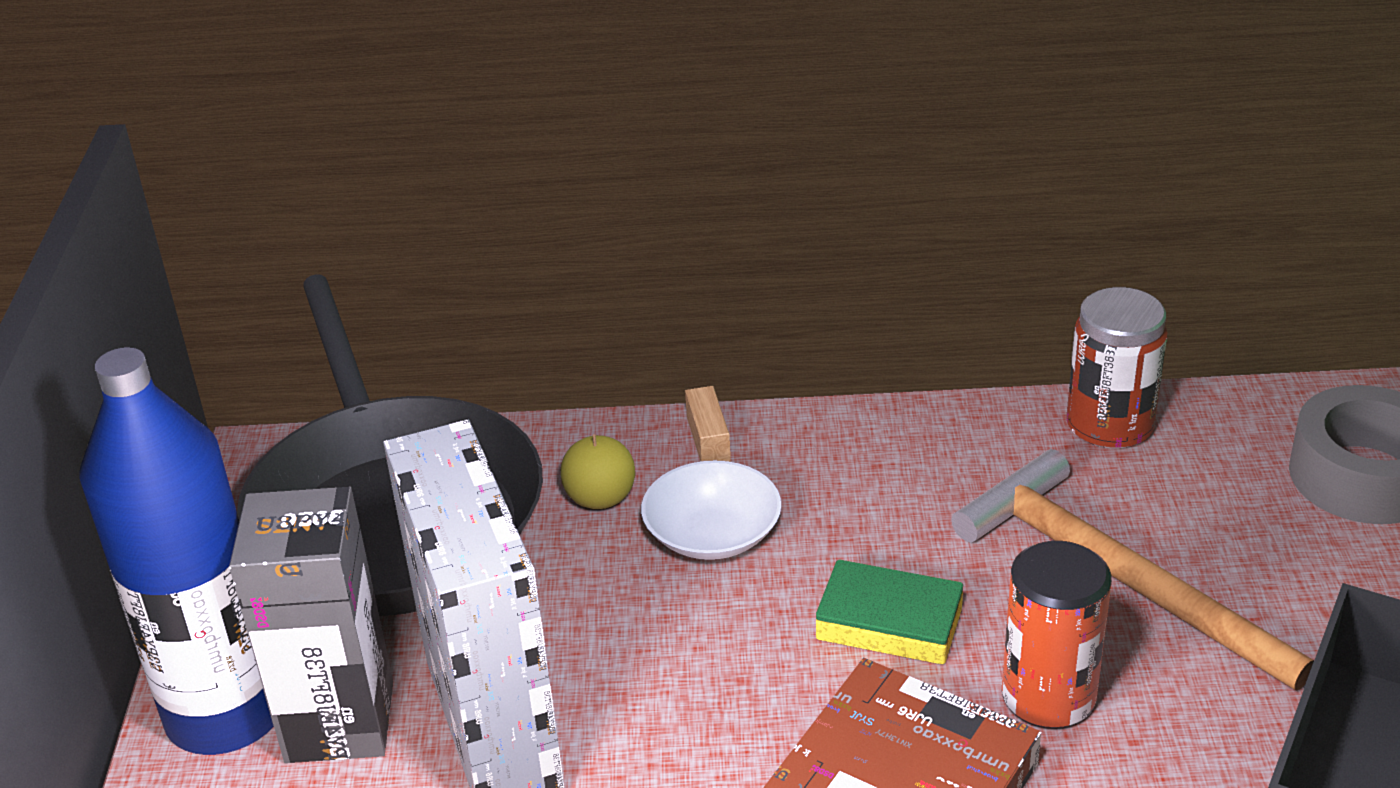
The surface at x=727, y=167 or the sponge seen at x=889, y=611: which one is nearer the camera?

the sponge seen at x=889, y=611

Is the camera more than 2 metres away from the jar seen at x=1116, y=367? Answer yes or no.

no

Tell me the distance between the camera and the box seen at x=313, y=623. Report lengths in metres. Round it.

approximately 1.2 metres

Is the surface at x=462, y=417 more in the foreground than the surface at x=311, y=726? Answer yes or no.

no

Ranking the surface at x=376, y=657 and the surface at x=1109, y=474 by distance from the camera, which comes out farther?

the surface at x=1109, y=474

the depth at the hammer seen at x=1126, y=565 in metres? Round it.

approximately 1.3 metres

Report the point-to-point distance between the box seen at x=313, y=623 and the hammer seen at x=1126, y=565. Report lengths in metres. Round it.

approximately 0.6 metres

